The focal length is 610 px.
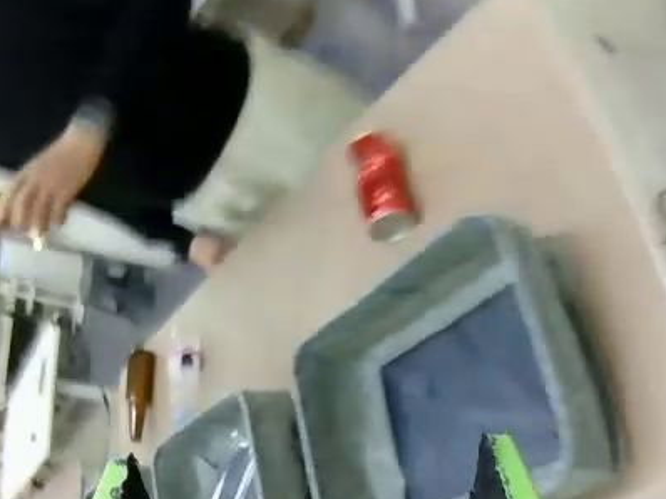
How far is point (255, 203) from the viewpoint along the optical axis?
1.024 m

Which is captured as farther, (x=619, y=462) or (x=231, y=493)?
(x=231, y=493)

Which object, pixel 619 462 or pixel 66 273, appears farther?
pixel 66 273

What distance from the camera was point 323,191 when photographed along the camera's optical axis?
0.844 meters

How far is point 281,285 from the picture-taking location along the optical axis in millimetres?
873

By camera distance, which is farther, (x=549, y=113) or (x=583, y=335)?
(x=549, y=113)

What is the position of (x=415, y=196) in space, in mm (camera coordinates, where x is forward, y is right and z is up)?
(688, 94, 60)

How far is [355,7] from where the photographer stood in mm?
2646

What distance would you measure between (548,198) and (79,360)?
483.4 cm

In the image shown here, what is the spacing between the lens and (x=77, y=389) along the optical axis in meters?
2.131

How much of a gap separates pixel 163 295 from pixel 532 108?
3.293m

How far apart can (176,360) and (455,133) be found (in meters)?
0.626

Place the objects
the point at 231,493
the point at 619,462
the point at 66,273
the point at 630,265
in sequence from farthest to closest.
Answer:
the point at 66,273
the point at 231,493
the point at 630,265
the point at 619,462

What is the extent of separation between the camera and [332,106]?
3.276 ft

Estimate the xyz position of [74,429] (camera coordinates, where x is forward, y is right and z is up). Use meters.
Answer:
(3.688, -1.719, -1.176)

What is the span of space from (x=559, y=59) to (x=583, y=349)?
28.6 centimetres

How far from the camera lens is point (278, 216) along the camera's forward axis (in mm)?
933

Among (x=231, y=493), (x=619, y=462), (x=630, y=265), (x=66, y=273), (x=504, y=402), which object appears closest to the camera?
(x=619, y=462)

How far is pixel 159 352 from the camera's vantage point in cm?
120.6

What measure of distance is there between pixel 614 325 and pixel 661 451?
107mm

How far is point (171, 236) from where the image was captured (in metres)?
1.097

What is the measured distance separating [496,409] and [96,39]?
0.689m

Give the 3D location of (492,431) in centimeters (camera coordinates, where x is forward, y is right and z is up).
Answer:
(51.1, 14.3, -15.7)
